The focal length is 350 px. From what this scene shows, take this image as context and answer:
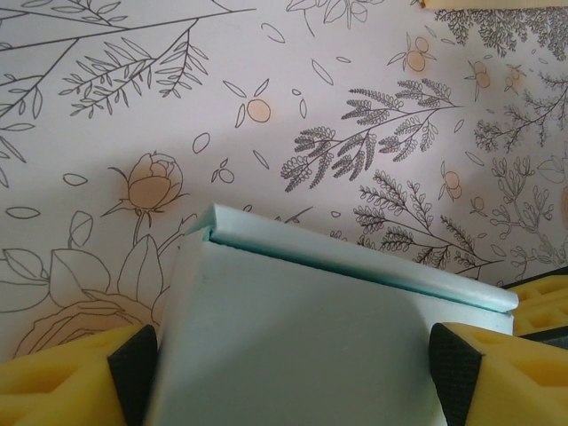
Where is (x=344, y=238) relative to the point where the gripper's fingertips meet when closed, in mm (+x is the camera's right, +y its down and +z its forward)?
(21, -25, 42)

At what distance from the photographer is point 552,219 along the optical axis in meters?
0.20

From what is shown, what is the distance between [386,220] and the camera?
14.6 centimetres

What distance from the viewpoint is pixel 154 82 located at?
0.11 meters

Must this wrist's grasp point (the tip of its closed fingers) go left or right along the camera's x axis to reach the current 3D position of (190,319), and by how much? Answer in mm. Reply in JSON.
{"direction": "left", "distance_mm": 23}

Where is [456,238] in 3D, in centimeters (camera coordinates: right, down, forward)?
(7.9, 1.2, 16.1)

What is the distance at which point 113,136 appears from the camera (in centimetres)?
10.7

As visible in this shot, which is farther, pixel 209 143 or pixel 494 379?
pixel 209 143

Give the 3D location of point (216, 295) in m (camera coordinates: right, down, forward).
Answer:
(-0.016, 0.018, 0.077)

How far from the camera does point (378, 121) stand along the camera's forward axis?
0.15 m

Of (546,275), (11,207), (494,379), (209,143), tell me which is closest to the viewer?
(494,379)

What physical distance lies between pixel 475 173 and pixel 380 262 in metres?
0.11

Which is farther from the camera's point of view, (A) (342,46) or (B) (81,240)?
(A) (342,46)

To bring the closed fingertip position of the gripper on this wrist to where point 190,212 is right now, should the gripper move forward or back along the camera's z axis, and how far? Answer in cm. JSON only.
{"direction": "forward", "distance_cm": 1.9}

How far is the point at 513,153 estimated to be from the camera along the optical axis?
18.8 centimetres

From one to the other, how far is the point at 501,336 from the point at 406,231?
0.07m

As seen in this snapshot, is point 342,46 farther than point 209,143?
Yes

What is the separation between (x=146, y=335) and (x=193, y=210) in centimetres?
4.2

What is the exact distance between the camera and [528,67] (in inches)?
8.10

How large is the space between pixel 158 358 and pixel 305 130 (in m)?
0.09

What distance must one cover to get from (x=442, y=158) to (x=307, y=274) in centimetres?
11.3

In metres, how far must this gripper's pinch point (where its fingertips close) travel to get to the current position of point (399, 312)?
0.03

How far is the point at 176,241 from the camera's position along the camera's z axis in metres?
0.11

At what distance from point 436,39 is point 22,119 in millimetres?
181

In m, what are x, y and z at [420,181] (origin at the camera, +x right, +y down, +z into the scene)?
(0.060, -0.015, 0.157)

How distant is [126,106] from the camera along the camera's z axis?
0.359ft

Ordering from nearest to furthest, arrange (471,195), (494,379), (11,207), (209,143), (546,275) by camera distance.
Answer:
(494,379)
(11,207)
(209,143)
(546,275)
(471,195)
